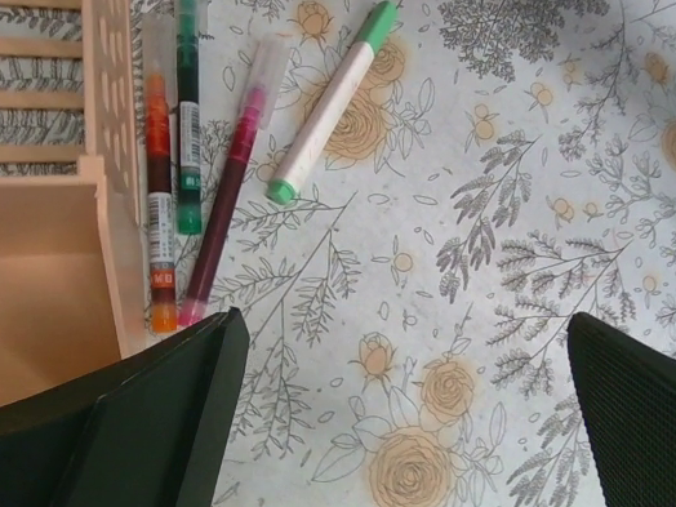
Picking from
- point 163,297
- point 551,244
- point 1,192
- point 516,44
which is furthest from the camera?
point 516,44

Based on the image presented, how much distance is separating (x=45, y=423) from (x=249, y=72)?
0.224 m

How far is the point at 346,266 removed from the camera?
26.4 cm

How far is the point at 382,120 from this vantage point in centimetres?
28.3

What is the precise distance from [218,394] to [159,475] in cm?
3.0

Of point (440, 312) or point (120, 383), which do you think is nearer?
point (120, 383)

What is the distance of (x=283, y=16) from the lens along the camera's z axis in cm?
28.3

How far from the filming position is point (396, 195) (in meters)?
0.276

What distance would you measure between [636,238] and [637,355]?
234mm

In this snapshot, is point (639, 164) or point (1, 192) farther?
point (639, 164)

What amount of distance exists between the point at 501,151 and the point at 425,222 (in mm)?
63

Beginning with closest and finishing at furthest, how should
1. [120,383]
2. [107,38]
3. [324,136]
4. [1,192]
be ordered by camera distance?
[120,383] < [1,192] < [107,38] < [324,136]

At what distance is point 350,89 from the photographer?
273mm

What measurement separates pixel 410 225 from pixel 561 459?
140mm

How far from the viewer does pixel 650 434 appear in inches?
3.58

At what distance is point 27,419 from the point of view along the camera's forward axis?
0.081 metres

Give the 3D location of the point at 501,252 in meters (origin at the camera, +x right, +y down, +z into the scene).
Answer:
(0.086, -0.001, 0.282)

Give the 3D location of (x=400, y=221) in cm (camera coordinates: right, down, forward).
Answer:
(3.2, -1.6, 27.4)

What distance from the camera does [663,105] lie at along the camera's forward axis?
32.5 centimetres

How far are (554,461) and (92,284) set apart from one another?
0.226m

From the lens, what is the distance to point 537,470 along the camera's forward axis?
261 millimetres

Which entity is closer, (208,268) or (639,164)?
(208,268)

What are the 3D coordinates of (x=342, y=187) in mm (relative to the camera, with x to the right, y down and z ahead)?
(3, -32, 271)
